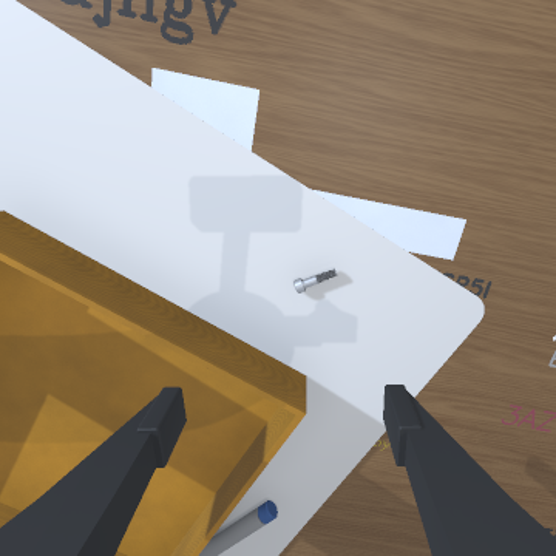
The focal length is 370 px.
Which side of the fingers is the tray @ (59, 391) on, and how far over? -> 6.8 inches to the left
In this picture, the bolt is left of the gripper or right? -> Right
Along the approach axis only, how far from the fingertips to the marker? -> 4.6 inches
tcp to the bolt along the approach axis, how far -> 4.7 inches
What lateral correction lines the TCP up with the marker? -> 1.8 inches to the left
